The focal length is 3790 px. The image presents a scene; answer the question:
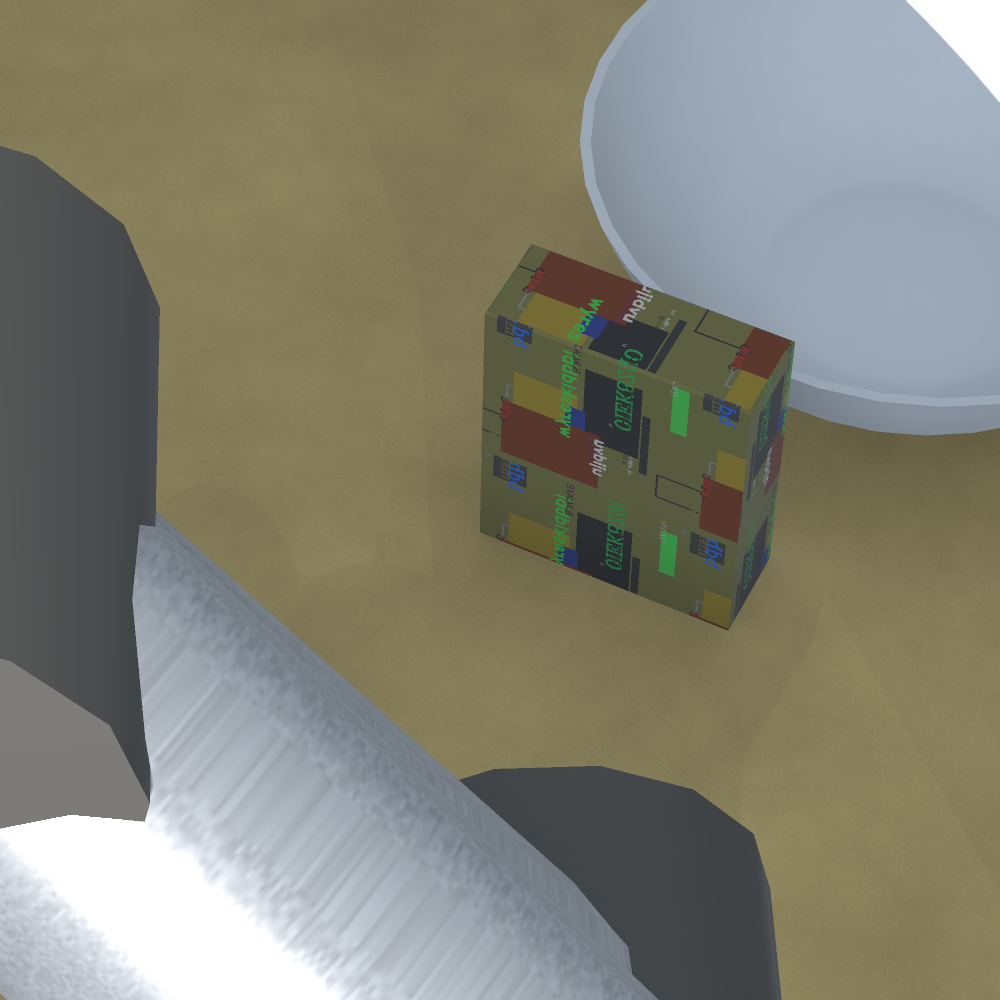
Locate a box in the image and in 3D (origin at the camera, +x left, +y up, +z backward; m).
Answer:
[632, 434], at (-0.034, 0.017, -0.965)

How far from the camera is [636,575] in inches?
39.64

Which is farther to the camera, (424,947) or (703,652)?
(703,652)

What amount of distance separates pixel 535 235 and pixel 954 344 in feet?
0.413

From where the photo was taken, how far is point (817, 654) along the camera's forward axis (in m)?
1.002

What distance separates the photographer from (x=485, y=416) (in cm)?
98.7

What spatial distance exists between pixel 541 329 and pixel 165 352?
15.4cm

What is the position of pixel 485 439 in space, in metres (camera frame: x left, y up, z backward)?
(0.004, 0.016, -0.994)

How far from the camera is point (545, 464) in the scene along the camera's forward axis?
0.990 meters

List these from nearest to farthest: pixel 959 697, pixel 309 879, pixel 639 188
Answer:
pixel 309 879 → pixel 959 697 → pixel 639 188

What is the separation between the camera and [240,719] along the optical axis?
563mm

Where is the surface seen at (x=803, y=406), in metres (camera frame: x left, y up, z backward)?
(-0.081, 0.025, -1.007)

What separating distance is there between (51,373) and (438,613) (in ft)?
1.483

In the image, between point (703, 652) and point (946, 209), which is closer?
point (703, 652)

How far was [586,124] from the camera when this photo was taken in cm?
104.4

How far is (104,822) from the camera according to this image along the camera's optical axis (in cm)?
55.3

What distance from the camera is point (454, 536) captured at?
1.025 m

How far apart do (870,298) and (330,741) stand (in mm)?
529
